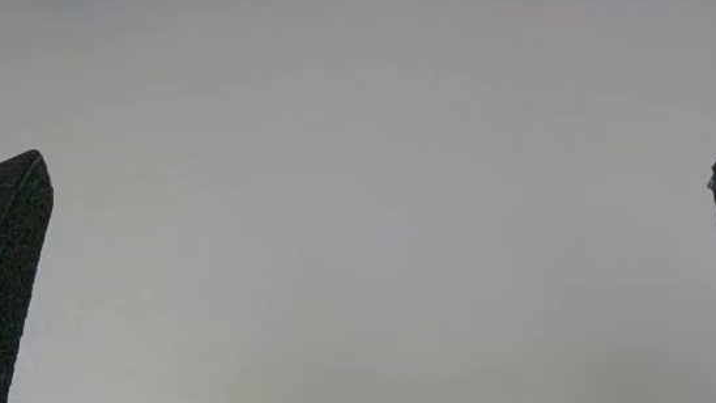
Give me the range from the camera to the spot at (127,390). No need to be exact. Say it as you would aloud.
twenty-six centimetres
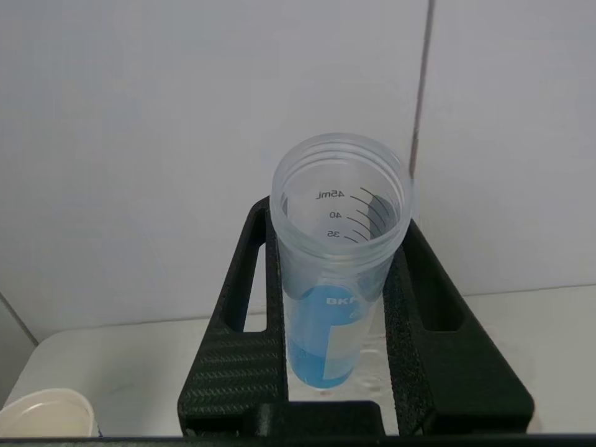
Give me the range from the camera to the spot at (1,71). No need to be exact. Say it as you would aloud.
twenty-seven centimetres
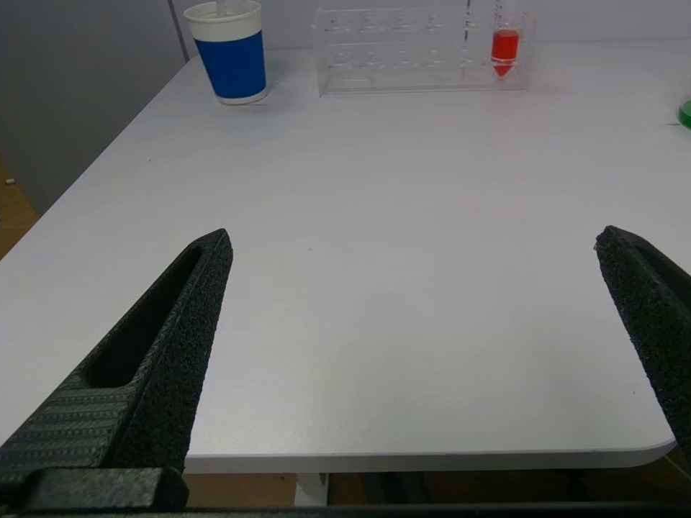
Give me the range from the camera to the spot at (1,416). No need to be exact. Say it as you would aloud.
twenty-six centimetres
